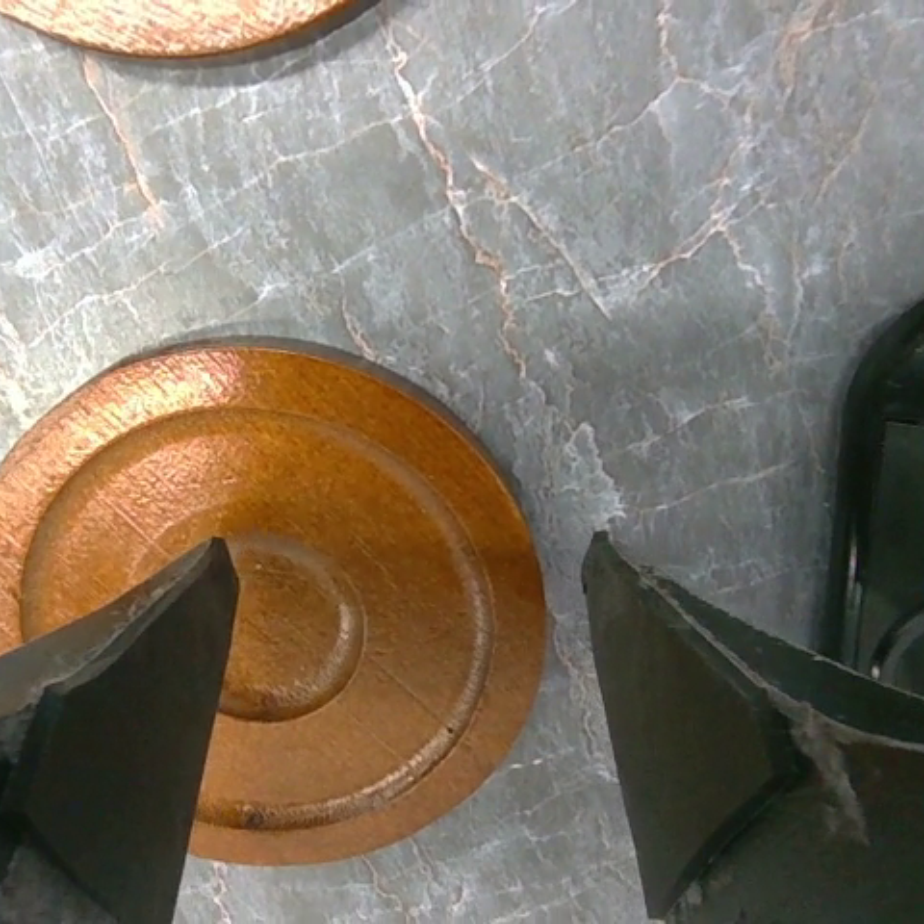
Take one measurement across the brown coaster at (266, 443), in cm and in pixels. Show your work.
True span ≈ 11.0 cm
Edges: (66, 398), (482, 780)
Span in pixels = √((482 − 66)² + (780 − 398)²) = 565 px
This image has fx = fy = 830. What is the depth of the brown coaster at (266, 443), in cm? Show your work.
Distance from the camera = focal length × true span / span in pixels = 830 × 11.0 / 565 = 16.2 cm
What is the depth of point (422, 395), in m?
0.151
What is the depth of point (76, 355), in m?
0.152
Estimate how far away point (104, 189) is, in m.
0.143
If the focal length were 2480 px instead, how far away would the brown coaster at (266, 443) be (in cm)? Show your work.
Distance from the camera = focal length × true span / span in pixels = 2480 × 11.0 / 565 = 48.3 cm
